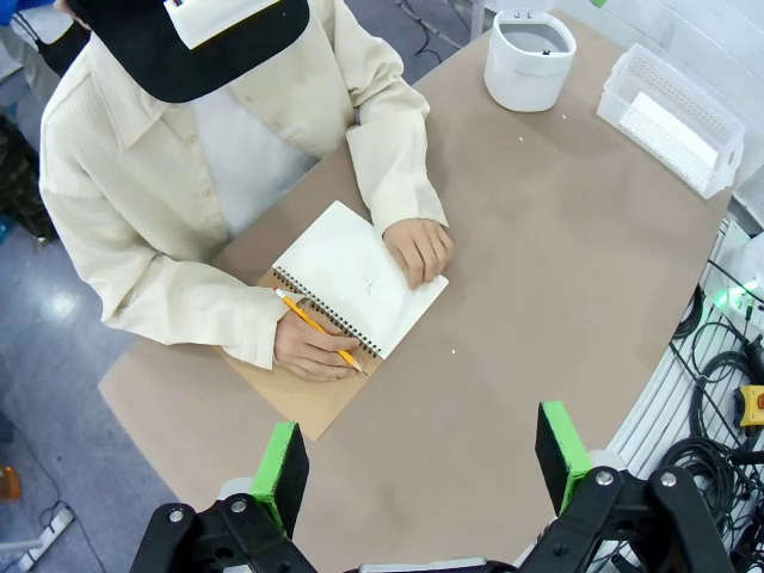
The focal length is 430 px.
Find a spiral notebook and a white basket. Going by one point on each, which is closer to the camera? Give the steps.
Spiral notebook: pixel (351, 285), depth: about 58.8 cm
White basket: pixel (651, 102), depth: about 69.3 cm
Compare the depths: 58.8 < 69.3
Closer to the camera: spiral notebook
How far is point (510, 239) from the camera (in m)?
0.604
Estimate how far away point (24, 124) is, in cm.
185.9
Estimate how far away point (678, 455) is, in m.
0.606
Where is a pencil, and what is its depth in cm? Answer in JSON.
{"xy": [290, 303], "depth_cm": 53.1}
